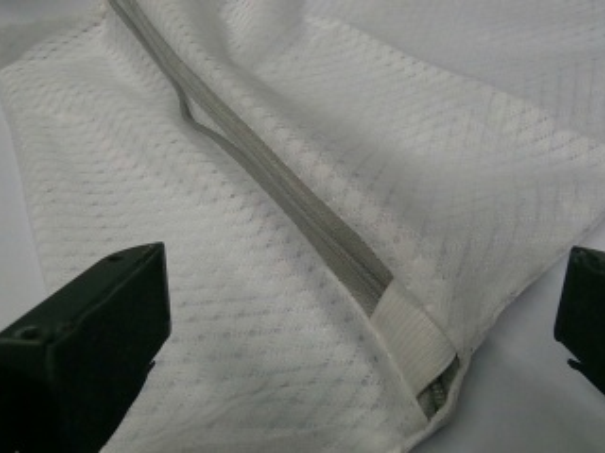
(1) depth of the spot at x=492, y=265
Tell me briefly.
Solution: Approximately 4.7 inches.
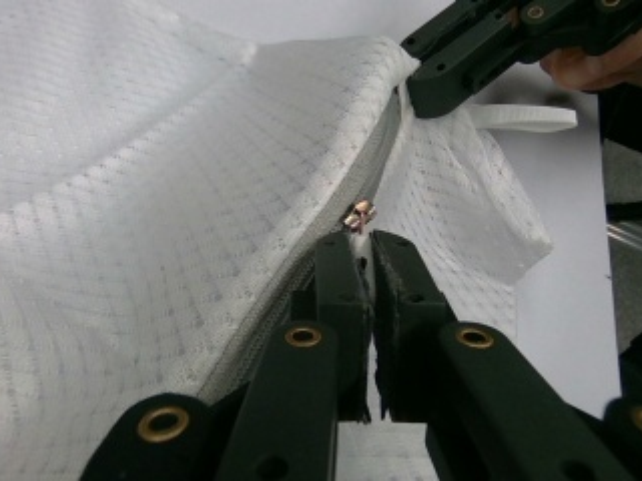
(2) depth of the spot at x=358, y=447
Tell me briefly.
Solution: Approximately 4.8 inches.
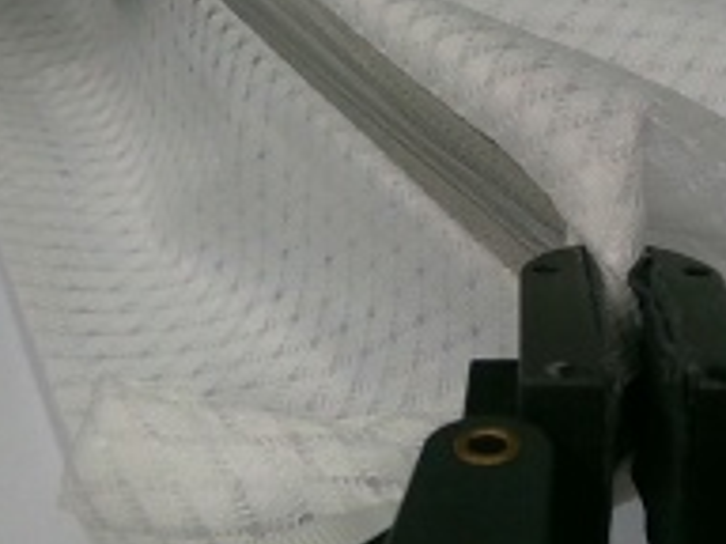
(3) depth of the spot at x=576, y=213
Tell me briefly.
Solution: Approximately 4.1 inches.
